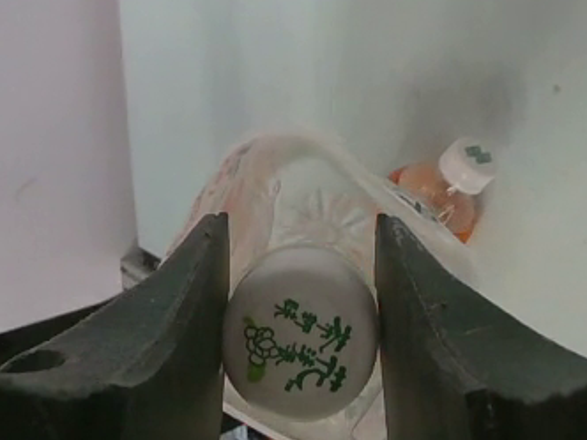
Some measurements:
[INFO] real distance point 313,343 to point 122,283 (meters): 0.867
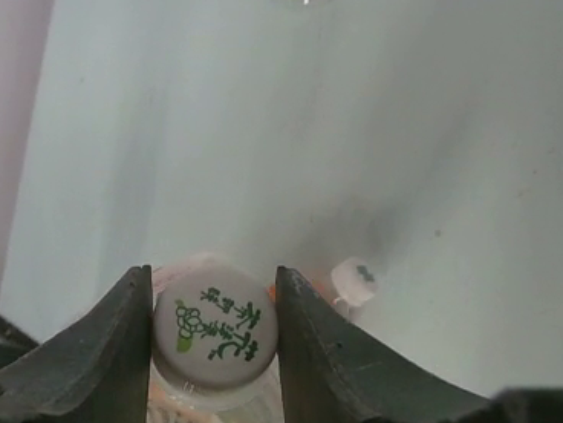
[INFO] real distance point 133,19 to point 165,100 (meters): 0.119
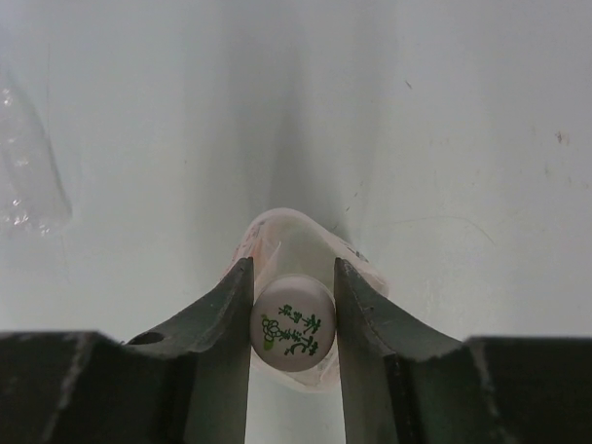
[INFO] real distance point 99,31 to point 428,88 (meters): 0.342
